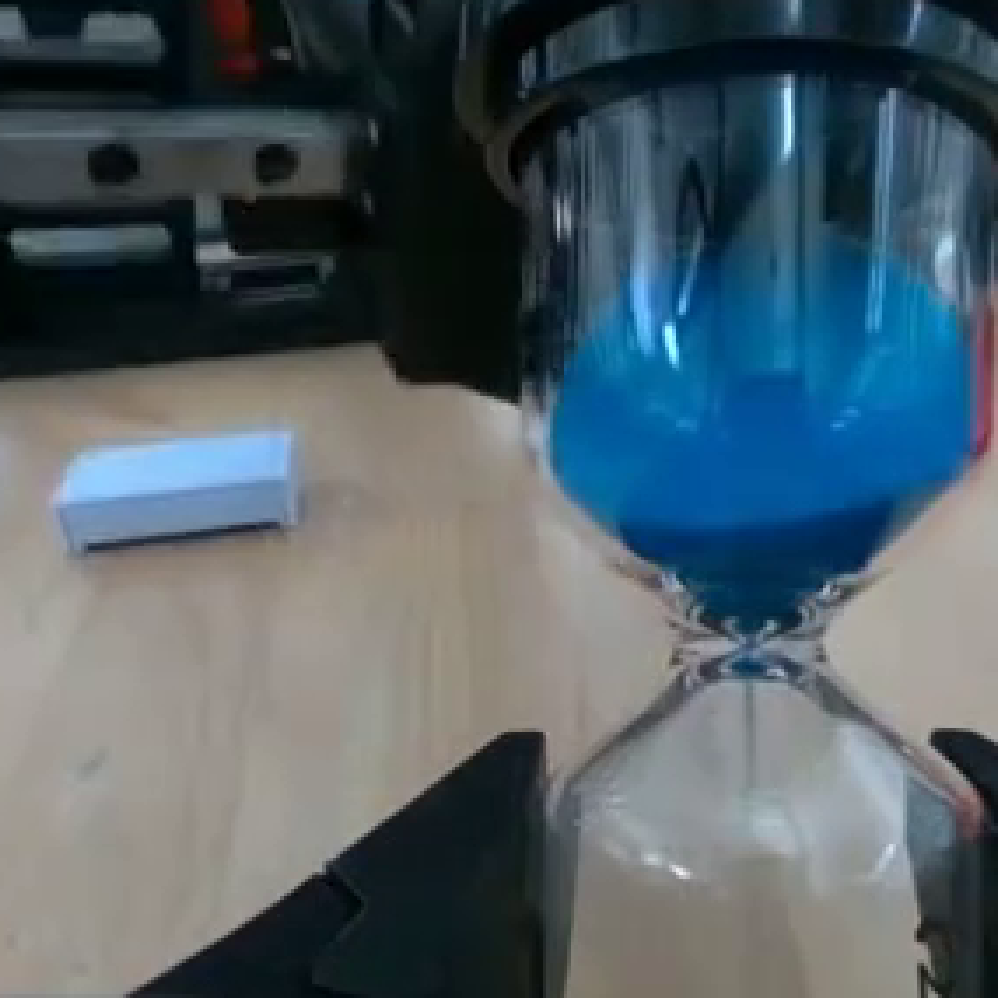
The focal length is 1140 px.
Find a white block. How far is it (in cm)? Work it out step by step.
Pixel: (211, 484)
Edges: (53, 504), (293, 473)
Apparent span = √((293 − 53)² + (504 − 473)²) = 242 px
Actual span ≈ 6.2 cm
Depth = focal length × actual span ÷ apparent span = 1140 × 6.2 ÷ 242 = 29.2 cm
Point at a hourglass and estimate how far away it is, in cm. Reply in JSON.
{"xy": [747, 106], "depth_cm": 7.7}
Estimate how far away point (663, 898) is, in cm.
7.8
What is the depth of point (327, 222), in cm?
16.1
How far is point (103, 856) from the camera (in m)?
0.204
